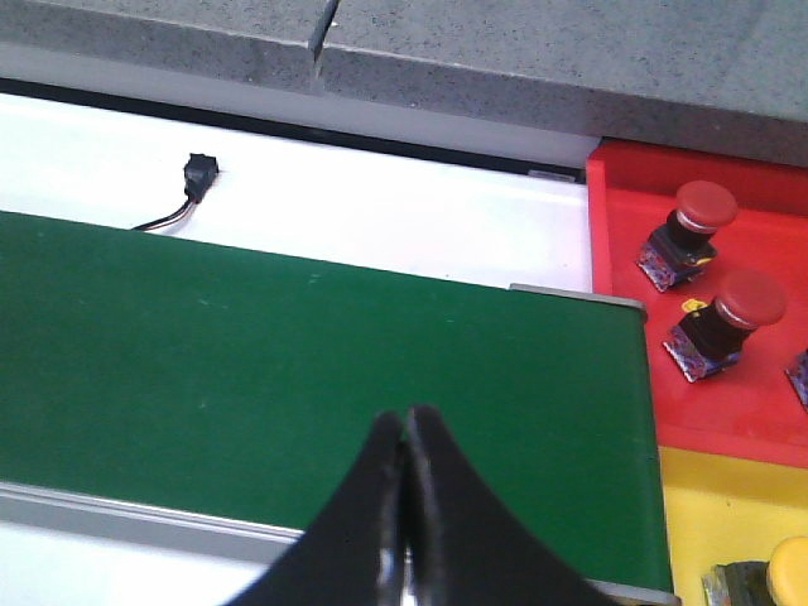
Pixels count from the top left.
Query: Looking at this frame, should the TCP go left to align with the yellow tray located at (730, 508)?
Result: No
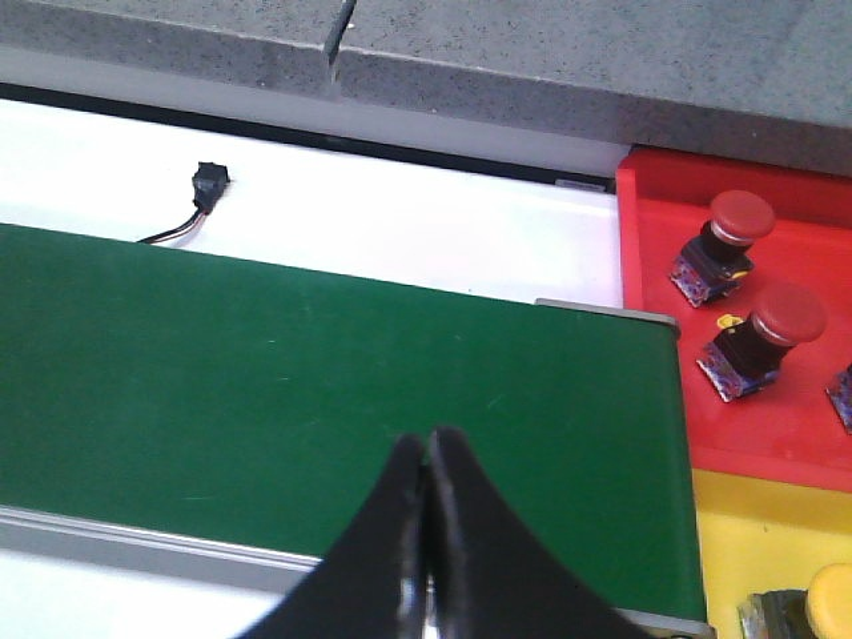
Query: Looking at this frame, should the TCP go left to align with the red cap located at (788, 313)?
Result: No
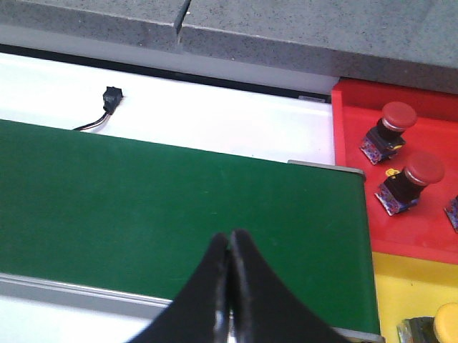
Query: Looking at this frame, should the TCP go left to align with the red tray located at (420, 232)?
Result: No
